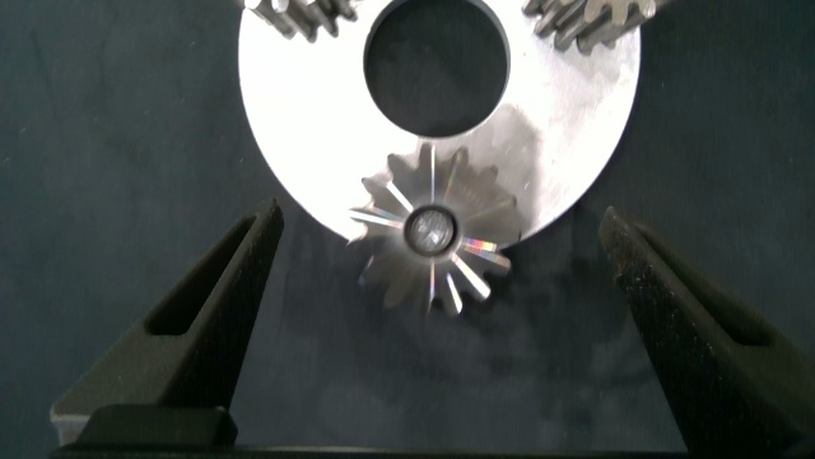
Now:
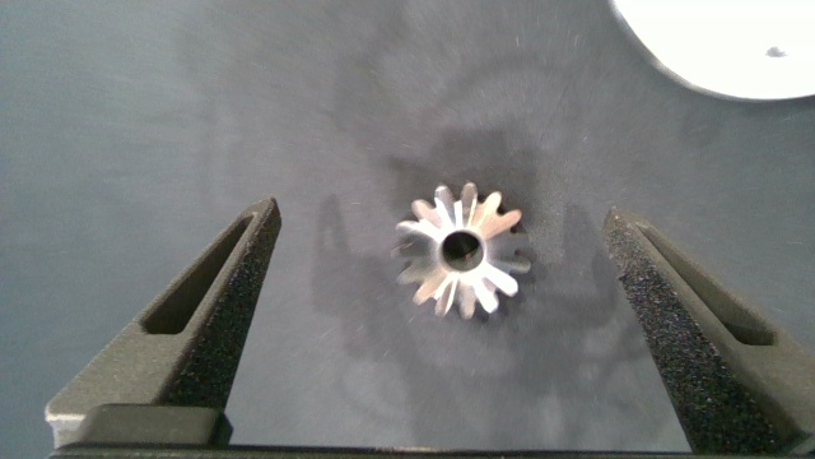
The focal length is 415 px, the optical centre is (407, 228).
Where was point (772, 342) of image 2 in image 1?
on the gripper
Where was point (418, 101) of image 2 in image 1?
hidden
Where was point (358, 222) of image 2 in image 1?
hidden
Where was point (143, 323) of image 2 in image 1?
on the gripper
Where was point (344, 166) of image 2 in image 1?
hidden
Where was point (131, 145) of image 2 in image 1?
out of view
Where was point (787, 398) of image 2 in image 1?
on the gripper
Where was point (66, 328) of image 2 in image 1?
out of view
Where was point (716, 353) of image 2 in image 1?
on the gripper
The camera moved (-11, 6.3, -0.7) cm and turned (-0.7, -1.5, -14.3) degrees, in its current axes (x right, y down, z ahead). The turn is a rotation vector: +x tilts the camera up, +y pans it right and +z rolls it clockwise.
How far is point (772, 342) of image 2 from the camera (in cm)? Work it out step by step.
In image 1: it moves with the camera, so can't triangulate
Estimated depth ≈ 8.0 cm
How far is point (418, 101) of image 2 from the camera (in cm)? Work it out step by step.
In image 1: hidden, so can't triangulate
Estimated depth ≈ 17.9 cm
